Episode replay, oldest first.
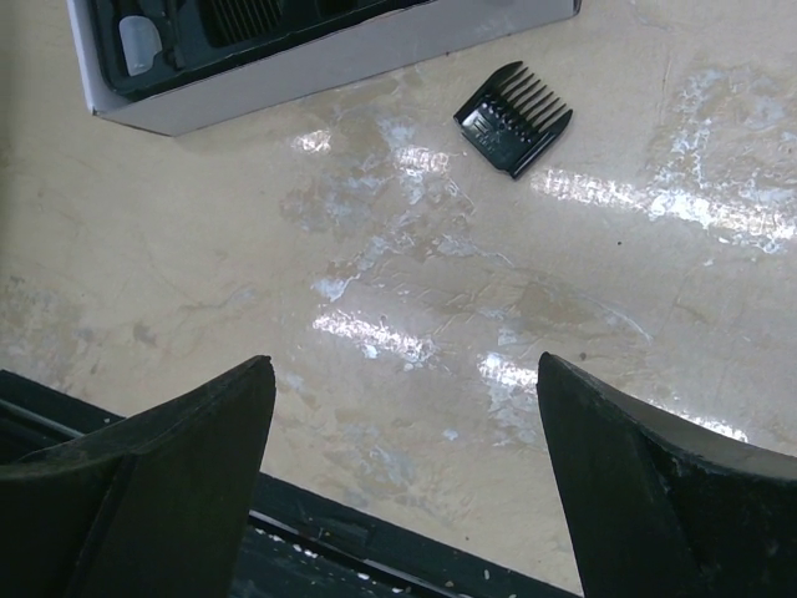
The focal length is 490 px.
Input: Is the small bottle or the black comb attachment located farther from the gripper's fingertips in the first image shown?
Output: The small bottle.
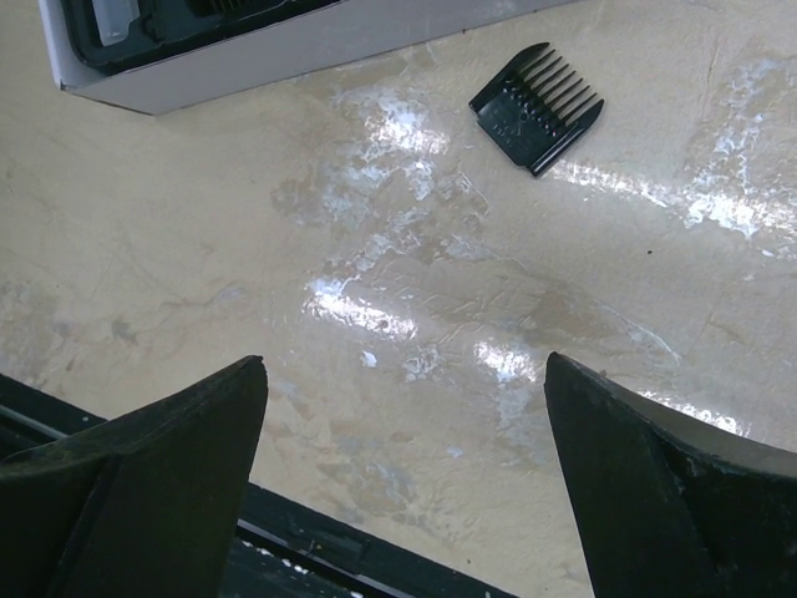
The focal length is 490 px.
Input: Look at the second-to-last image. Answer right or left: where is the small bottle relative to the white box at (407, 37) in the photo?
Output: Left.
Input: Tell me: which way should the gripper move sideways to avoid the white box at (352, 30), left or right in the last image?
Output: Right.
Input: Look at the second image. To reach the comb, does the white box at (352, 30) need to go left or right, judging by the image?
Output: Right.
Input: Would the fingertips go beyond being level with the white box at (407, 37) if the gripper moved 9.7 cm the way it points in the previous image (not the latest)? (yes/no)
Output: No.
